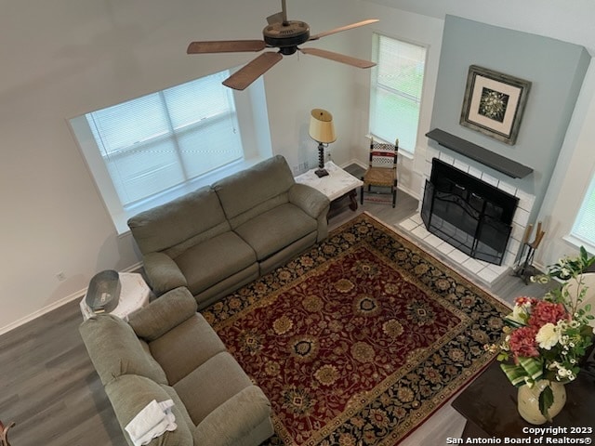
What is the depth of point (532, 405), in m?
2.350
